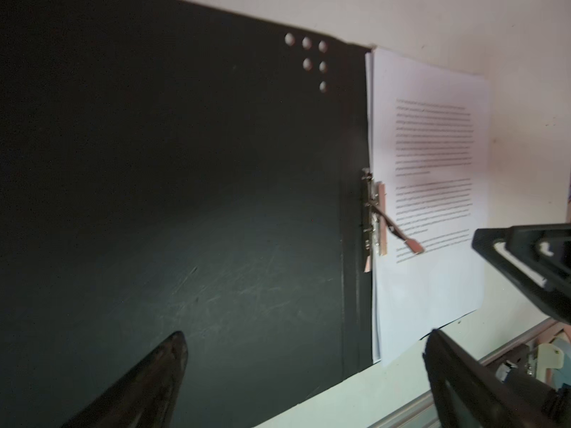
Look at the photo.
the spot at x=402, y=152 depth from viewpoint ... 25.1 cm.
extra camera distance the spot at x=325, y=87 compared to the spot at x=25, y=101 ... 7.1 cm.
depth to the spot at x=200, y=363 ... 18.6 cm.
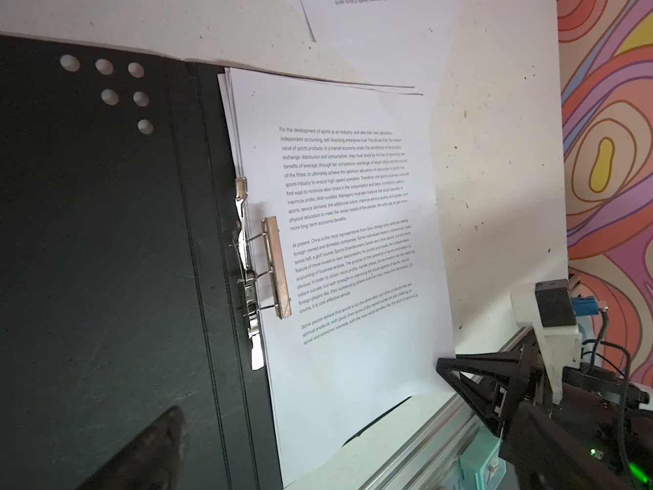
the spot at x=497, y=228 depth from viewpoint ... 45.2 cm.
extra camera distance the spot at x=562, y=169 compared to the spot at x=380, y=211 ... 25.7 cm.
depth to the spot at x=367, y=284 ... 31.5 cm.
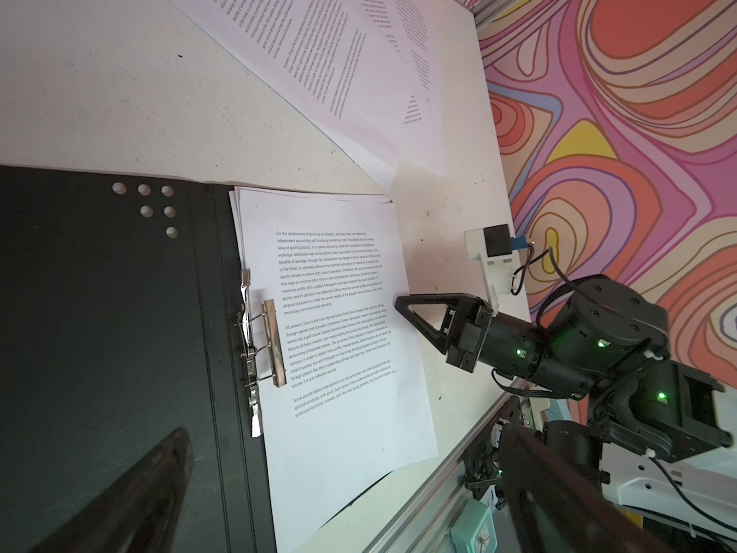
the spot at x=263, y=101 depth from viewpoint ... 29.7 cm.
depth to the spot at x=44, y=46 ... 18.5 cm.
